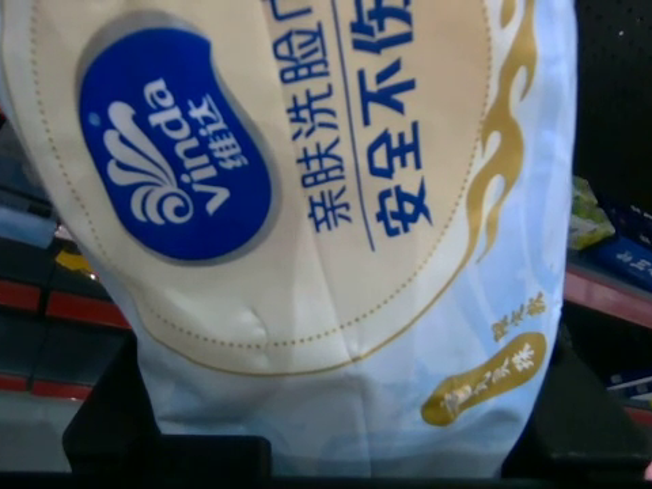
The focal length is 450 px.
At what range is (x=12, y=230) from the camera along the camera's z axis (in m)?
0.600

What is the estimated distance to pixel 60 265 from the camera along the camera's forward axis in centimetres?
63.5

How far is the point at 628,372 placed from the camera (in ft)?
3.836

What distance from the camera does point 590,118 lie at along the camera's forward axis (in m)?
0.747

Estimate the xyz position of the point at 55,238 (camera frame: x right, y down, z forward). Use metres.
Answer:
(-0.406, -0.009, 0.631)

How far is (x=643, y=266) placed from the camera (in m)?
0.609

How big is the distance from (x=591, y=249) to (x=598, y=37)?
0.992ft

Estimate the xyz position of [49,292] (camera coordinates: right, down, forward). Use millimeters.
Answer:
(-407, 72, 620)

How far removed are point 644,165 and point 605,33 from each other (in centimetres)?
32.2

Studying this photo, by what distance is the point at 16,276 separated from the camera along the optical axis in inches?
23.71

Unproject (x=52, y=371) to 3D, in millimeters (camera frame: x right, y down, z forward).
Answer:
(-586, 273, 899)

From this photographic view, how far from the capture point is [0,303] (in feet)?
1.997

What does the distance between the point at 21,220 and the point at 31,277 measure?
0.084 m

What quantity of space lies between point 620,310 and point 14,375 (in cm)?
109.0

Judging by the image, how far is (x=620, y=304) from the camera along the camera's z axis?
2.084ft

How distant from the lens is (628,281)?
62.9 cm
